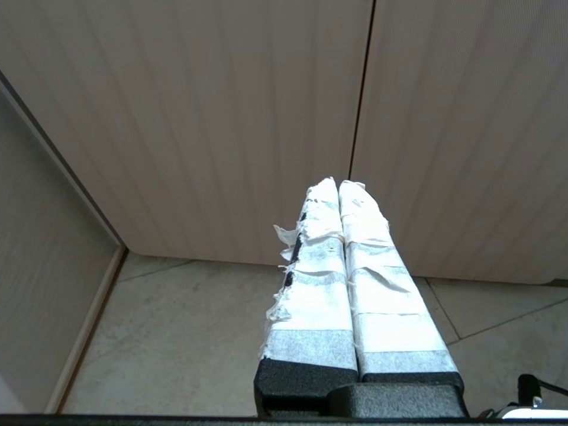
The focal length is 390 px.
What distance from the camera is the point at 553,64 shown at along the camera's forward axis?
0.371 meters

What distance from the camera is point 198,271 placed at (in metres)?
0.846

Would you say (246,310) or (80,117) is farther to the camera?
(246,310)

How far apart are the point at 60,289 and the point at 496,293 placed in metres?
0.830

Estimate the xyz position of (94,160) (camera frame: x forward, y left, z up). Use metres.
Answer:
(0.581, 0.272, 0.075)

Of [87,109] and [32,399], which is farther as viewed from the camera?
[32,399]

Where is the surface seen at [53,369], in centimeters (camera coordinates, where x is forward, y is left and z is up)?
(67.5, 38.9, -26.6)

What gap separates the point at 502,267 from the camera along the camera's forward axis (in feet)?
2.298

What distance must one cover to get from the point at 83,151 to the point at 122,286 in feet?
1.189

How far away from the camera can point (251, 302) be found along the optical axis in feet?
2.610

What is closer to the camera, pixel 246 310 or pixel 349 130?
pixel 349 130

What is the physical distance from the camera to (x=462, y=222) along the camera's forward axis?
1.977 feet

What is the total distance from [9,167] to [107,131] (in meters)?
0.154

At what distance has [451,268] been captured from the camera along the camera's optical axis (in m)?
0.726

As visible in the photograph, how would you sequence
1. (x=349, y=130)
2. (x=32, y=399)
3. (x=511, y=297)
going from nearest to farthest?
(x=349, y=130) → (x=32, y=399) → (x=511, y=297)

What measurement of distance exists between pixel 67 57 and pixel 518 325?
2.822ft

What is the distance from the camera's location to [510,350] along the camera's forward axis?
2.341 feet

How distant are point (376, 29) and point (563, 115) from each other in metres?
0.239

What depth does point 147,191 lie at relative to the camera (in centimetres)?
63.1

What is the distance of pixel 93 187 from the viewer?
63.5 centimetres

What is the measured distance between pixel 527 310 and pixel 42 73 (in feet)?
2.956

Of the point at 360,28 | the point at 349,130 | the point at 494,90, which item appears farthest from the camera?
the point at 349,130

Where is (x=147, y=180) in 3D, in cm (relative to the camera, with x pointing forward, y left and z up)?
(60.4, 20.6, 4.9)
